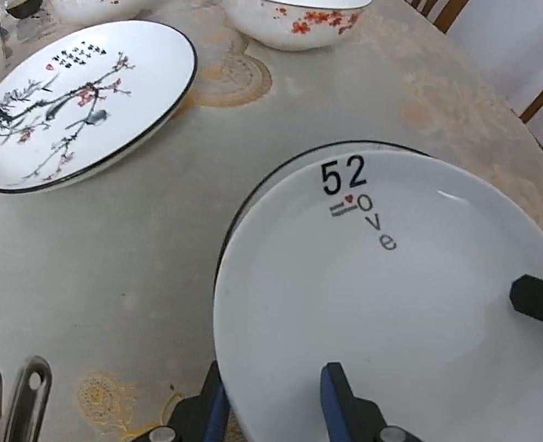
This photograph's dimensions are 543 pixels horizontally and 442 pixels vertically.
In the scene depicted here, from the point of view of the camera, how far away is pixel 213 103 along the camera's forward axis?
231mm

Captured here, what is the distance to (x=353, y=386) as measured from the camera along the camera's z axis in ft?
0.382

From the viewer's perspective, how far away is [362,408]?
81 mm

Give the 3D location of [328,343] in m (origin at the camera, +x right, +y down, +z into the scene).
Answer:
(0.022, 0.047, 0.124)

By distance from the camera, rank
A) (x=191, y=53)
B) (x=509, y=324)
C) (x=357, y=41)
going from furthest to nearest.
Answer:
(x=357, y=41) → (x=191, y=53) → (x=509, y=324)

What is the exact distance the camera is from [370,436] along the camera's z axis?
0.228 ft

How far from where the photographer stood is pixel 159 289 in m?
0.165

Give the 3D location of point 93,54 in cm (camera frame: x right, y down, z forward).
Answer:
(-15.2, -15.3, 24.0)

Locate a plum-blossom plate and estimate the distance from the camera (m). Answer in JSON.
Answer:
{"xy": [84, 103], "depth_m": 0.214}

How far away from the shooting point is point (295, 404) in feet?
0.354

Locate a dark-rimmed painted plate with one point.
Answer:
(242, 205)

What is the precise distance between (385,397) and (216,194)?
0.140 metres

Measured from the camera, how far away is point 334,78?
26.0 cm

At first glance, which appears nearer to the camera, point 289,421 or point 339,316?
point 289,421

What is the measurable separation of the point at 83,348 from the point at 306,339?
0.116 meters

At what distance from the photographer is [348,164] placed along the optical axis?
15.5cm

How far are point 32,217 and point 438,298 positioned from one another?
9.35 inches

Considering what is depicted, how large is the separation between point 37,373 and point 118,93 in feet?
0.711

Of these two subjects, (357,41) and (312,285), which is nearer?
(312,285)
